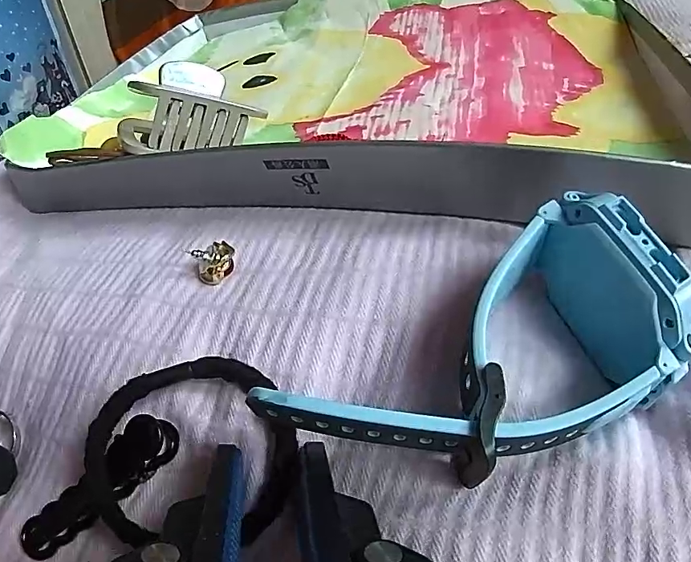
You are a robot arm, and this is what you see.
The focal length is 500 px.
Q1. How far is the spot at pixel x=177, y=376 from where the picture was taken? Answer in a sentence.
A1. Its depth is about 125 millimeters.

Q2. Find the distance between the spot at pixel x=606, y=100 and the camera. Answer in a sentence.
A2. The spot at pixel x=606, y=100 sits about 219 millimeters away.

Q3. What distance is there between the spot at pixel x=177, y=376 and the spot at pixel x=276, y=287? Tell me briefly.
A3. Straight line: 41 millimeters.

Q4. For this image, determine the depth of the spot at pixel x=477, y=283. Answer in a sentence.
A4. The depth is 136 millimeters.

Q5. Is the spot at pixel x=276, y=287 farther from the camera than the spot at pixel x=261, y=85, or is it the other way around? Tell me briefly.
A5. Probably the spot at pixel x=261, y=85.

